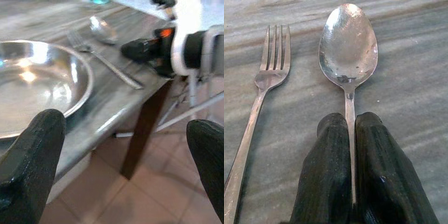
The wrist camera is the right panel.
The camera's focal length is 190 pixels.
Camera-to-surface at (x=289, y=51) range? It's 0.144 meters away.
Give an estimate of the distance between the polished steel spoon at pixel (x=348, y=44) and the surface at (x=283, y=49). About 0.055 meters, straight-line.
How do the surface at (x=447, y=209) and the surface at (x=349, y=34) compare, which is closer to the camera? Closer: the surface at (x=447, y=209)
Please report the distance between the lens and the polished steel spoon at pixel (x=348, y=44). Looks like 0.132 meters.
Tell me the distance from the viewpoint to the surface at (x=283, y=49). Estimated at 0.151 meters.
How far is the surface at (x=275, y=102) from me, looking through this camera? It's 0.120 meters away.
